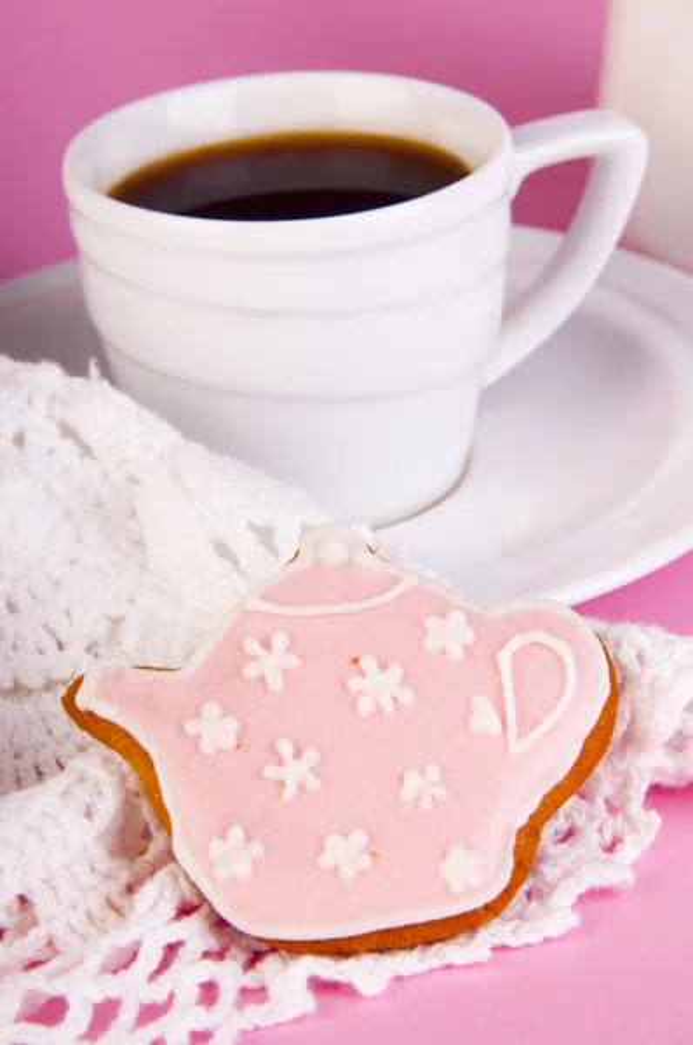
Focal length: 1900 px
**Question:** Tell me the distance from the camera to the white coffee cup at (340, 288). Measure in centimetres. A rough figure will do. Say it as you would aloud.
**Answer:** Thirty-three centimetres.

**Question:** Find the distance between the white coffee cup at (340, 288) and the cup handle at (584, 229). Measure in centimetres. A rough figure will do. Say it as you would aloud.
**Answer:** Seven centimetres.

**Question:** Compute the norm of the vector from the teapot-shaped cookie at (363, 751) to the white sugar flower decoration at (378, 687). Measure in centimetres. A rough figure will do. Say it as you would aloud.
**Answer:** One centimetre.

